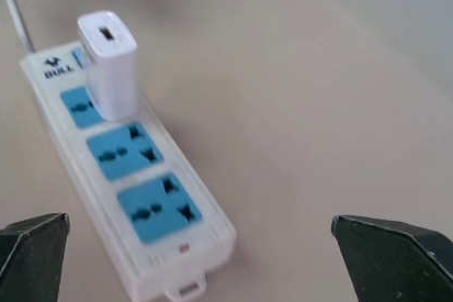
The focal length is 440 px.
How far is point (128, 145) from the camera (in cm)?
24.0
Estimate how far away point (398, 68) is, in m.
0.359
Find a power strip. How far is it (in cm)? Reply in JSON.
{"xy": [162, 226], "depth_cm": 21.2}
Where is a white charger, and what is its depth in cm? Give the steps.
Pixel: (109, 42)
Edge pixels: (103, 11), (119, 120)
Apparent size = sqrt((119 - 103)**2 + (120 - 11)**2) = 110 px
Actual size ~ 5.9 cm
Depth = focal length * actual size / apparent size = 440 * 5.9 / 110 = 23.6 cm
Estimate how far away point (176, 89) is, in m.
0.318
